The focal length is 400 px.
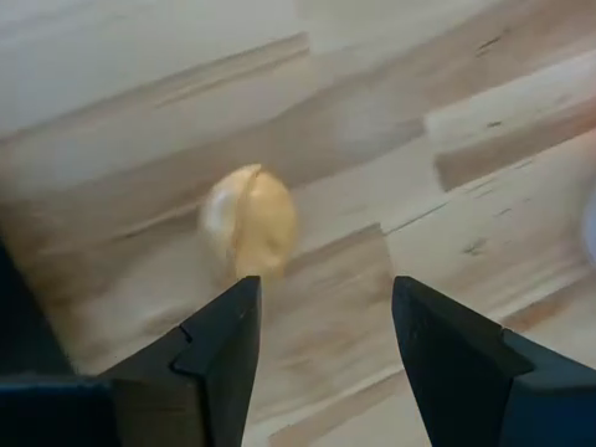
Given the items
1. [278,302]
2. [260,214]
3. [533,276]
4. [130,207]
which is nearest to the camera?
[260,214]

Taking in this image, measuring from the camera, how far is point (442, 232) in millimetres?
227

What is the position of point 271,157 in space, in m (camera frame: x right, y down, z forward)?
(-0.013, -0.033, 0.199)

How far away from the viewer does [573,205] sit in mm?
244

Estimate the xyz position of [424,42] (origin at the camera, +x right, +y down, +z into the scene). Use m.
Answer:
(0.065, -0.093, 0.206)

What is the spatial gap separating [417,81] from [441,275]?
0.355 feet

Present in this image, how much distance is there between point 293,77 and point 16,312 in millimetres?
158

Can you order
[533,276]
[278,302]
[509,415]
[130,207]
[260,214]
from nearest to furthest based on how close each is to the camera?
1. [509,415]
2. [260,214]
3. [130,207]
4. [278,302]
5. [533,276]

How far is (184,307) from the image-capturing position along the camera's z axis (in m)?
0.202

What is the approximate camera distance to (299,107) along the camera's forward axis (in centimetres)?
19.8

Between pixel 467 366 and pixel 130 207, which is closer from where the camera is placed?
pixel 467 366

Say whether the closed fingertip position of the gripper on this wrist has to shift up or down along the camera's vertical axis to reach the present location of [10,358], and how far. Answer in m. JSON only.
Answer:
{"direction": "down", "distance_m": 0.035}

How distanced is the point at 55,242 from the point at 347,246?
14.0cm

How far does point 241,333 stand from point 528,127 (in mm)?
219

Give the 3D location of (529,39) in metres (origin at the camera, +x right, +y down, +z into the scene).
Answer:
(0.126, -0.101, 0.218)

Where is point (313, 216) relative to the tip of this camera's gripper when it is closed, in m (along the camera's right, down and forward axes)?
(-0.002, -0.024, 0.100)

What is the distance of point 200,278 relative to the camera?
0.661ft

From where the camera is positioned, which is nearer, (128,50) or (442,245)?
(128,50)

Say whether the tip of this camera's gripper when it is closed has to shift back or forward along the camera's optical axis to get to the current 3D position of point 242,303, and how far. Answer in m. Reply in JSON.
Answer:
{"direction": "back", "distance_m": 0.022}

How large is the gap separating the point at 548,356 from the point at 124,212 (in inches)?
6.82

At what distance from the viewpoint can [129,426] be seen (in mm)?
38

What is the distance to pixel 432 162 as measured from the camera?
219mm

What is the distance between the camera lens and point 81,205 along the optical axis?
0.179m

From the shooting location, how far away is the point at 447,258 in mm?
231

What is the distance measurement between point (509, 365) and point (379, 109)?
16.6cm

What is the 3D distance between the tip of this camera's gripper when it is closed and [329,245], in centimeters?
10.5

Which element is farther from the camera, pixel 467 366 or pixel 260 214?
pixel 260 214
